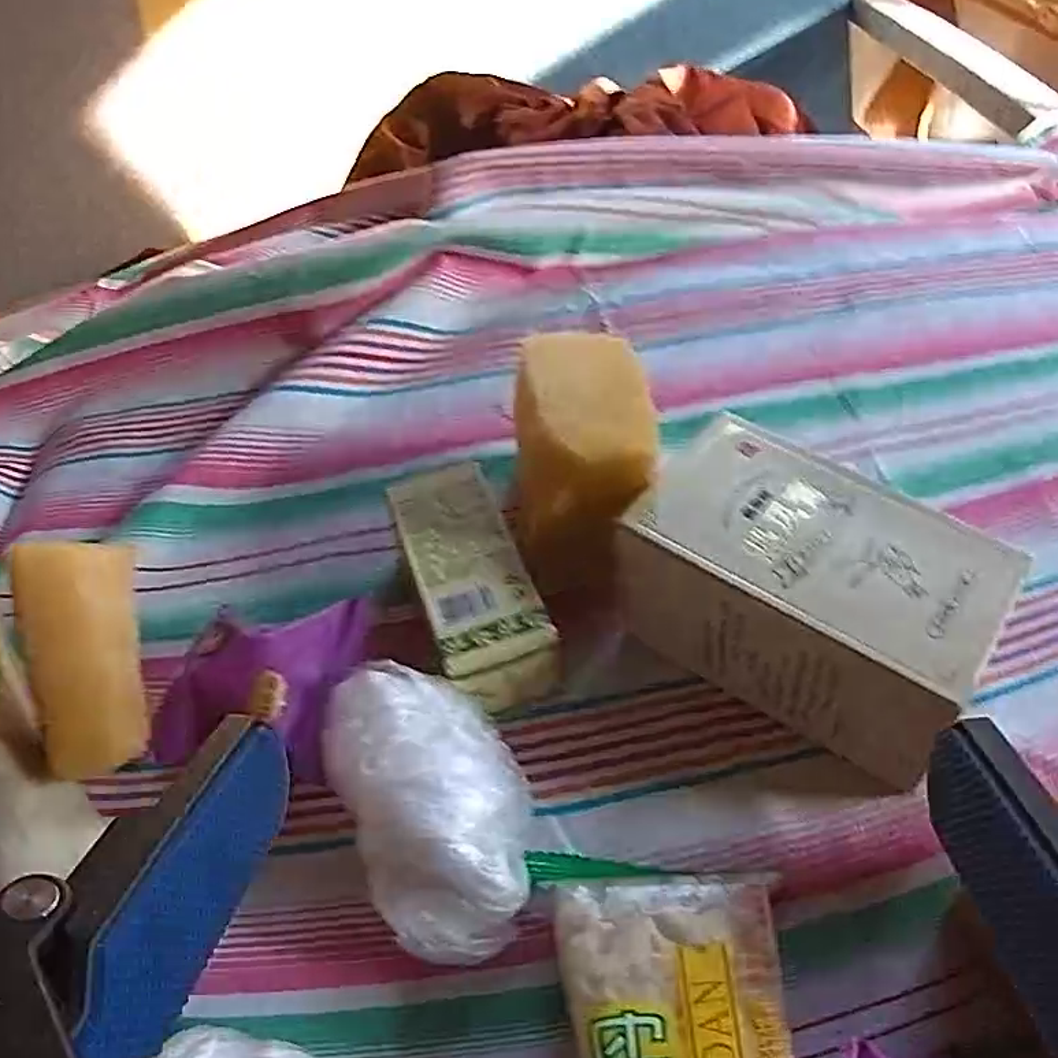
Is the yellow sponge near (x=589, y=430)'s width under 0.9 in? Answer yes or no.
No

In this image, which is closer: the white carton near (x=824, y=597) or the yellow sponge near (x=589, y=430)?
The white carton

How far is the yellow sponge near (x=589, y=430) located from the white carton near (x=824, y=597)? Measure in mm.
78 mm

